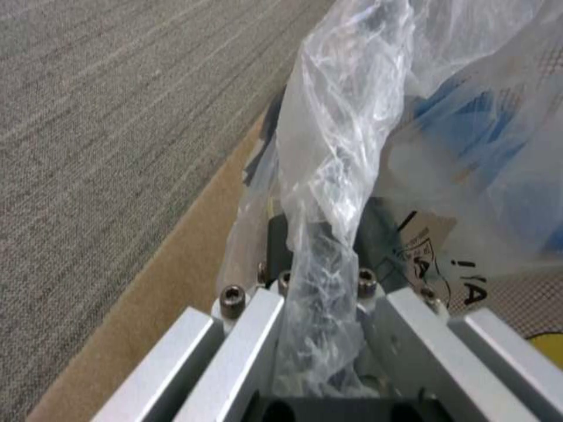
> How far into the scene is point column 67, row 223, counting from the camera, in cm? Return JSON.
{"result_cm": 45.4}
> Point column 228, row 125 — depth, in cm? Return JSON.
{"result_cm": 68.4}
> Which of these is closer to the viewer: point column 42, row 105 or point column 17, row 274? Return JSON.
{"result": "point column 17, row 274"}
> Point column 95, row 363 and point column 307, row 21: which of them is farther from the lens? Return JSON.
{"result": "point column 307, row 21"}
